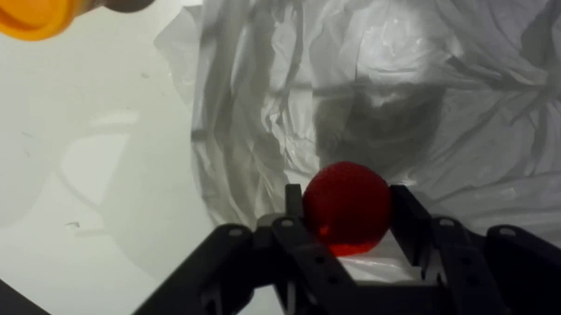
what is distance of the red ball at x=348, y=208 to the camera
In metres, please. 0.145 m
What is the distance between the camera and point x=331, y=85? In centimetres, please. 15.7 cm
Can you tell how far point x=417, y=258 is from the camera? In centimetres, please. 13.4 cm
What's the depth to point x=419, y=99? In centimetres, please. 15.2 cm
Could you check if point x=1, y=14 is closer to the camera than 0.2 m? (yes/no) Yes
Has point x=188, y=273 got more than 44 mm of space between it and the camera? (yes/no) Yes
